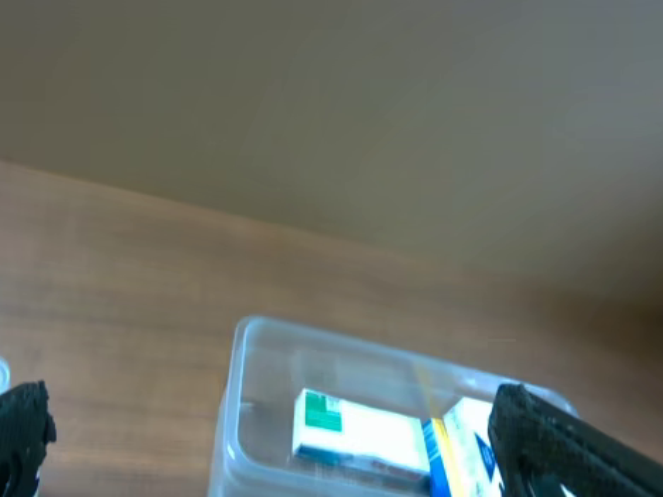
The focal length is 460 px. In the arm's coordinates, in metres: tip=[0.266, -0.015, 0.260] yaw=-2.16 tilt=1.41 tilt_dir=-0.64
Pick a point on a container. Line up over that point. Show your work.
Container: pixel (291, 356)
Where the gripper would land: below the picture
Error right in the picture ≈ 0.085 m
Error up in the picture ≈ 0.206 m
Picture right, in the arm's axes = (cos(yaw), sin(yaw)) = (cos(-2.16), sin(-2.16)) = (-0.556, -0.831)
Picture up, in the arm's axes = (-sin(yaw), cos(yaw)) = (0.831, -0.556)
Move = error right × picture right + error up × picture up = 0.085 × (-0.556, -0.831) + 0.206 × (0.831, -0.556) = (0.124, -0.185) m
New position = tip + move = (0.266, -0.015) + (0.124, -0.185) = (0.390, -0.200) m
Distance to move = √(0.124² + (-0.185)²) = 0.223 m
Already lined up (within 0.02 m)? 0.223 ≥ 0.02, so no
